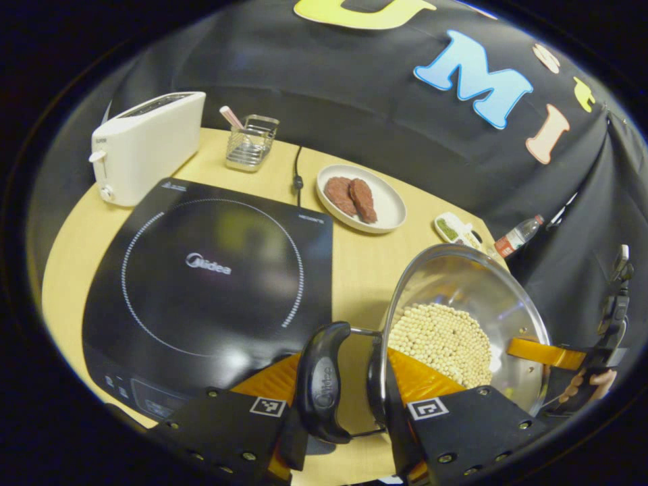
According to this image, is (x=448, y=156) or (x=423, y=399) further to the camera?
(x=448, y=156)

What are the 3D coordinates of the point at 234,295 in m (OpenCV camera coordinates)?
(-0.089, 0.057, 0.193)

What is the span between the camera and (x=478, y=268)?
219 mm

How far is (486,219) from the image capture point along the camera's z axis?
25.41 inches

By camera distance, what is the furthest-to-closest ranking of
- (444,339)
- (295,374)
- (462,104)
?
(462,104) > (444,339) > (295,374)

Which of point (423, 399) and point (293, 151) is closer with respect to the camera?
point (423, 399)

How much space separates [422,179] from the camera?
54.5cm

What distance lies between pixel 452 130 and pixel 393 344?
555mm

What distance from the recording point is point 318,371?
89 mm

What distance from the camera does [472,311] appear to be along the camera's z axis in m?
0.225

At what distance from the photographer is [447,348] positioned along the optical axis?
187mm

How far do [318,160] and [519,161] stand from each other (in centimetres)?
62.9

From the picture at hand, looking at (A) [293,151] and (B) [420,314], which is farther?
(A) [293,151]

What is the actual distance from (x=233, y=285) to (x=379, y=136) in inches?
18.72

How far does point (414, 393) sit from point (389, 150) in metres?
0.550

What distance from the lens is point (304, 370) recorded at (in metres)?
0.091

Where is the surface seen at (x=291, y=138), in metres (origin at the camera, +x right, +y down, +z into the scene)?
(-0.085, -0.288, 0.465)

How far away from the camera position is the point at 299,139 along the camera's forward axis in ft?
1.536

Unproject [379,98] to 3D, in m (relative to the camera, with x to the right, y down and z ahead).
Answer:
(0.108, -0.368, 0.366)

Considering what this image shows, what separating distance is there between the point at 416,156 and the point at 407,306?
0.461 m

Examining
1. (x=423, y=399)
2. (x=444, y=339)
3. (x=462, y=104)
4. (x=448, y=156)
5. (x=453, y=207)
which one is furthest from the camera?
(x=453, y=207)

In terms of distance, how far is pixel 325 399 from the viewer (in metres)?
0.076

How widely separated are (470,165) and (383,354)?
24.72 inches
